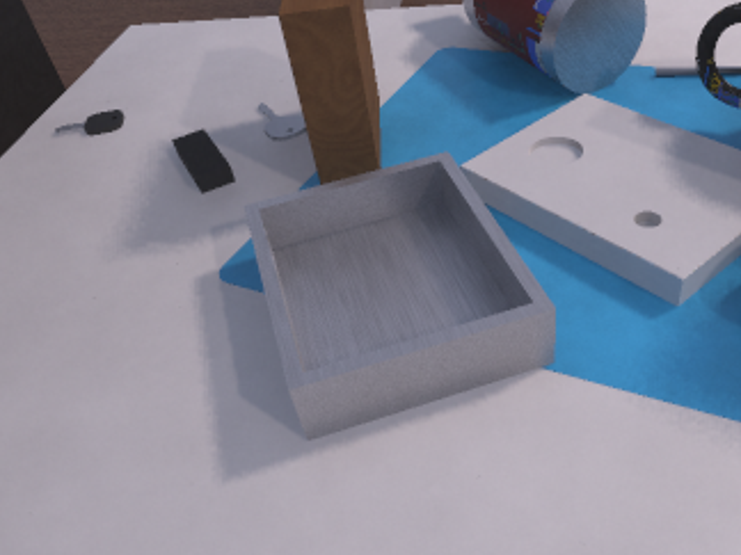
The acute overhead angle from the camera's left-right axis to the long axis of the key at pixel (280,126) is 61 deg.
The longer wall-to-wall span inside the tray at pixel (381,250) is 12 centimetres.
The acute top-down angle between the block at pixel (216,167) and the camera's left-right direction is 64 deg.
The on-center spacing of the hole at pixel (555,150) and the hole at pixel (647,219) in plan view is 8 centimetres.
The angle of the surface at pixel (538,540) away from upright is 90 deg.
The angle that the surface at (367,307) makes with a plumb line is 90 deg.
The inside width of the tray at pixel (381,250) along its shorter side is 9 centimetres.
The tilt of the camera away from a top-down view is 51 deg.
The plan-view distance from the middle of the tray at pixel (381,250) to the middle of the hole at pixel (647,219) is 13 centimetres.
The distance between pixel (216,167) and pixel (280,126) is 7 centimetres.
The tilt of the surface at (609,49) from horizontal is 90 deg.
